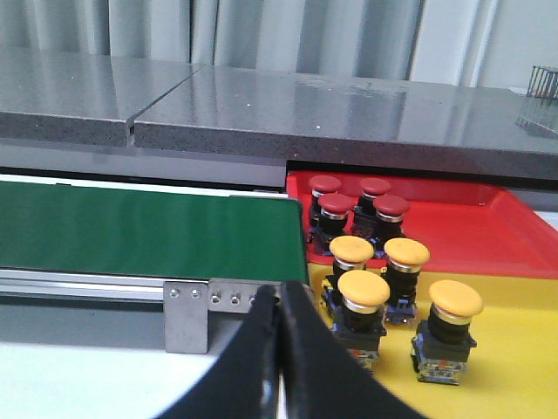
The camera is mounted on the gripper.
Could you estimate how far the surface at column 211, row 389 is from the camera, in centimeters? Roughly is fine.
about 7 cm
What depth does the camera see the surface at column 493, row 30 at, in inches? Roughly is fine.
about 45 in
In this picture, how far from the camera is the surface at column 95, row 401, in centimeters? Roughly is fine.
about 30 cm
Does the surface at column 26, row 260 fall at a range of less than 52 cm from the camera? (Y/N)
Y
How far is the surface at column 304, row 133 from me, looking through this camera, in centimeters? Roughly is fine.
about 61 cm
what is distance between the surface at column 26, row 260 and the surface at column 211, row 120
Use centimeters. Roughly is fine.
about 36 cm
